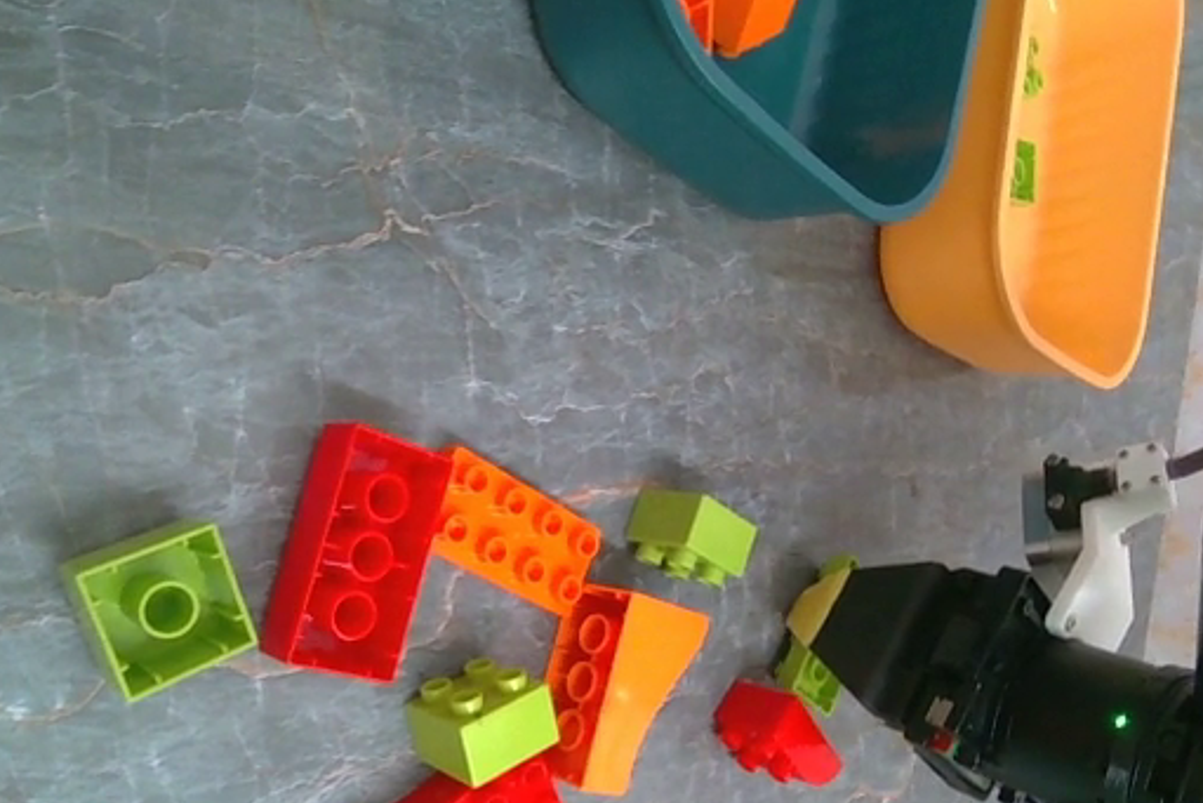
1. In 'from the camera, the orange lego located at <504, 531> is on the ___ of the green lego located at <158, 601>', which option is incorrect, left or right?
left
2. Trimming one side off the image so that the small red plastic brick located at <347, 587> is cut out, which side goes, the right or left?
left
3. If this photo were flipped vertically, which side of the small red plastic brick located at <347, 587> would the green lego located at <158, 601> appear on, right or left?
left
